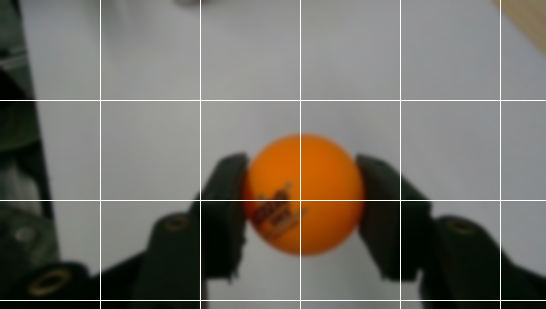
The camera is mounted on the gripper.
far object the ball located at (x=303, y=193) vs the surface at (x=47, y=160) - The surface at (x=47, y=160).
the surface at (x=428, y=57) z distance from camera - 30.0 centimeters.
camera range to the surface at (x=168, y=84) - 28.2 centimeters.
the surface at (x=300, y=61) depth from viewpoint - 29.5 centimeters.
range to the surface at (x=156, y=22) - 31.1 centimeters.
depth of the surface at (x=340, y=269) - 22.3 centimeters.
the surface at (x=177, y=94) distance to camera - 27.8 centimeters.
